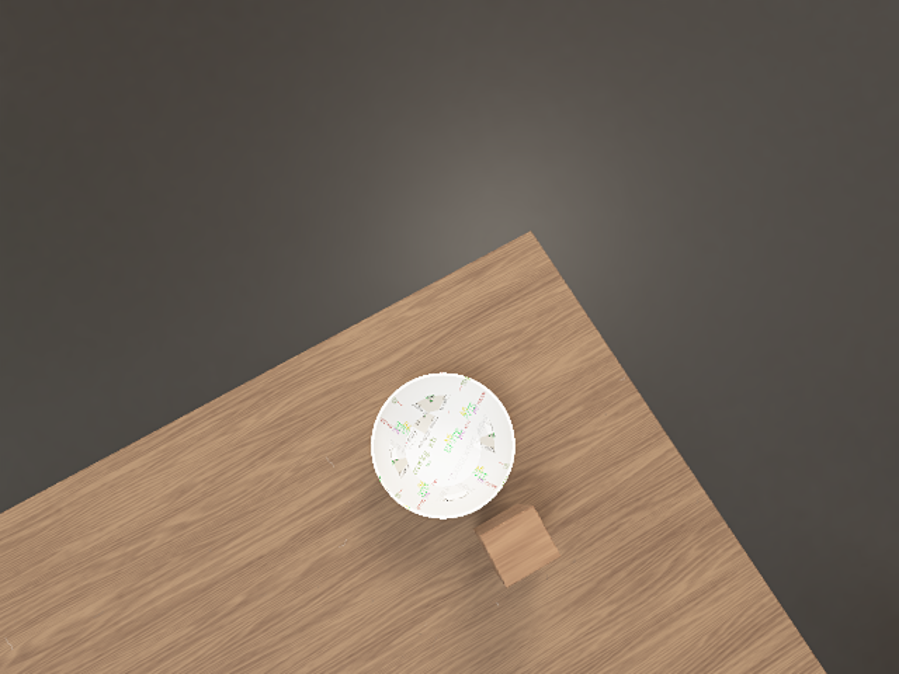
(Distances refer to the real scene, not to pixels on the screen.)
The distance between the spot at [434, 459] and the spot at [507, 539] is 5.4in.
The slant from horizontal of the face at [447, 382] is 67 deg.
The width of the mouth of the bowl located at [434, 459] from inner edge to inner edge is 5.1in.
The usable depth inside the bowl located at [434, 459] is 2.0in.
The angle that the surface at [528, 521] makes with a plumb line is 90 deg.
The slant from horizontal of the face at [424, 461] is 0 deg.
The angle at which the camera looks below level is 74 deg.
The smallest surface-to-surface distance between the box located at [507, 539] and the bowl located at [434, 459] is 0.6in.
